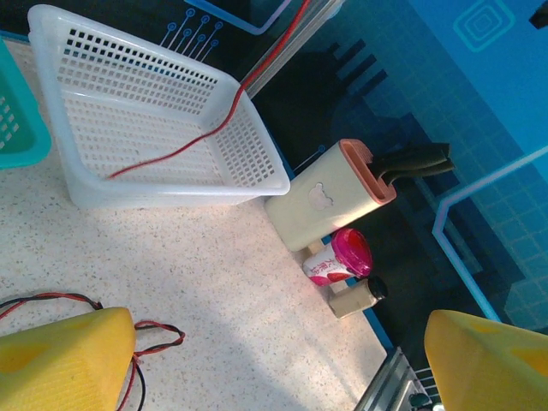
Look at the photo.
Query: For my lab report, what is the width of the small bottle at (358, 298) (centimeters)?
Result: Approx. 4.9 centimeters
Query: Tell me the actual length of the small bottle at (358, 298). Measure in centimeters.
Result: Approx. 11.2 centimeters
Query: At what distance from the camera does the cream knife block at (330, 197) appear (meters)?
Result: Approx. 0.578 meters
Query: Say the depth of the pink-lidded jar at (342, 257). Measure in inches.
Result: Approx. 22.8 inches
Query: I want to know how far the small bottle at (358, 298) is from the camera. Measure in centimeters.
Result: Approx. 60.9 centimeters
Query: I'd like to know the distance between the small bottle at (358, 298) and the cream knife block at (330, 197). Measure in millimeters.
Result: Approx. 195 millimeters
